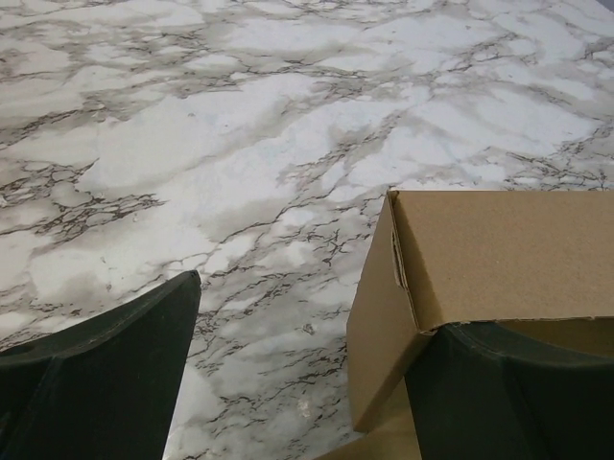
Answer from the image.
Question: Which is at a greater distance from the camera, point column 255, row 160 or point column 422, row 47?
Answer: point column 422, row 47

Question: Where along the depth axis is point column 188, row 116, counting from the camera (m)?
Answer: 0.274m

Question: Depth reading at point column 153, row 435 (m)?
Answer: 0.107m

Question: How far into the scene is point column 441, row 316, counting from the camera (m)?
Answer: 0.096m

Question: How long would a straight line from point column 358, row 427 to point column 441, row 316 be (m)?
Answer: 0.100m

